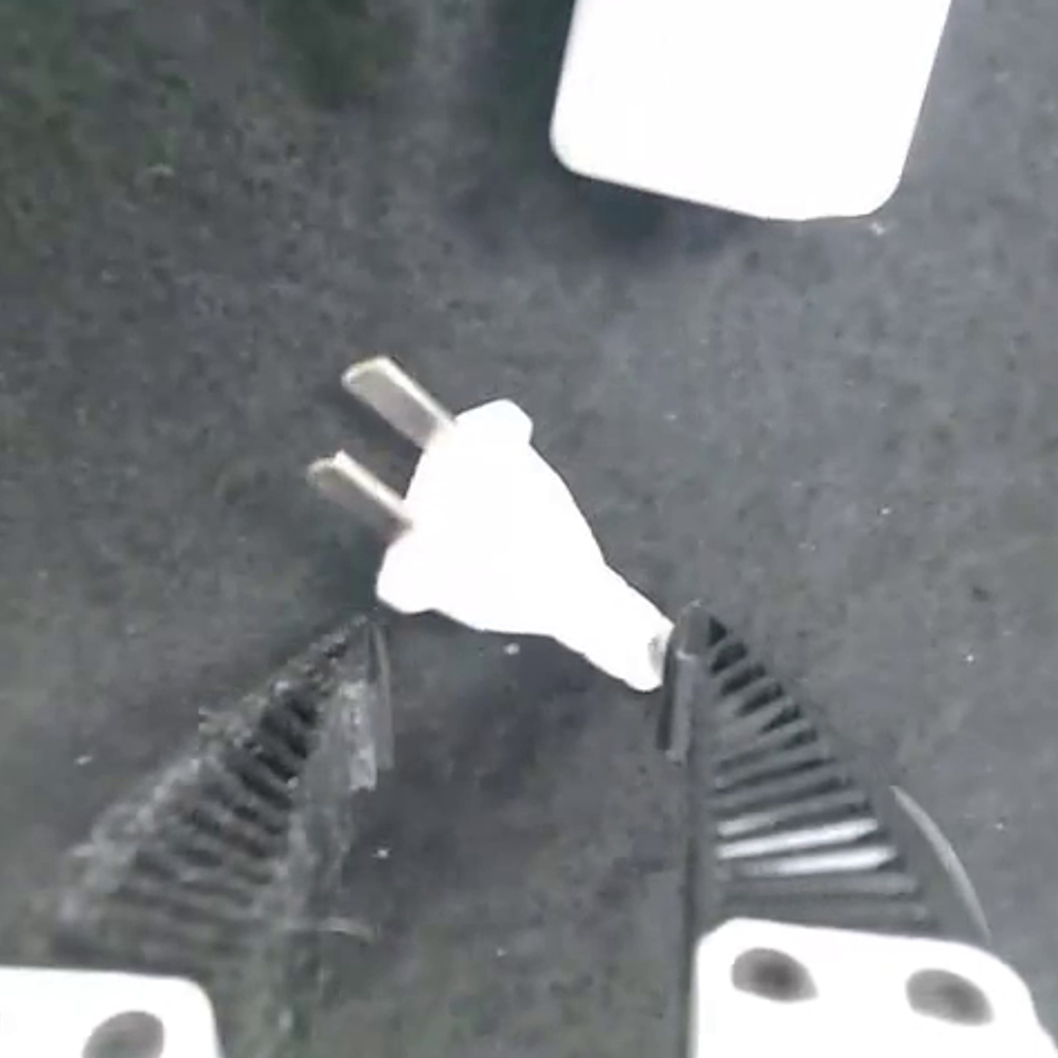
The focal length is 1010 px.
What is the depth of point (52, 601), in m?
0.111
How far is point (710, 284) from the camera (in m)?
0.117
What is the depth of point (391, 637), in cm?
12.3
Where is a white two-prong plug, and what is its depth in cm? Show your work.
Pixel: (487, 530)
Endpoints: (468, 627), (531, 446)
Size in pixels = √((531 - 468)² + (627 - 446)²) = 192 px
Real size ≈ 2.2 cm
Depth = focal length · real size / size in pixels = 1010 · 2.2 / 192 = 11.6 cm
